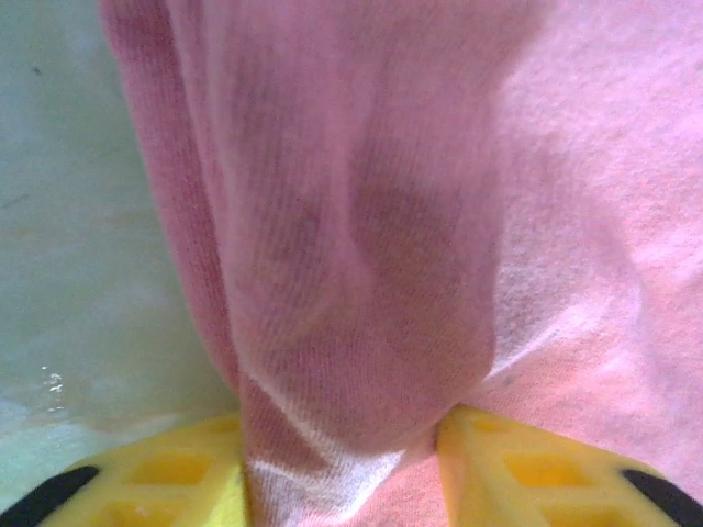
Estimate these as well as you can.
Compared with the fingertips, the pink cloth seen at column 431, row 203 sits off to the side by 0.4 in right.
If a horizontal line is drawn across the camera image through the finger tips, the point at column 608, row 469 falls below it.
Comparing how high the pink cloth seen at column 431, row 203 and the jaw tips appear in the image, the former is higher.
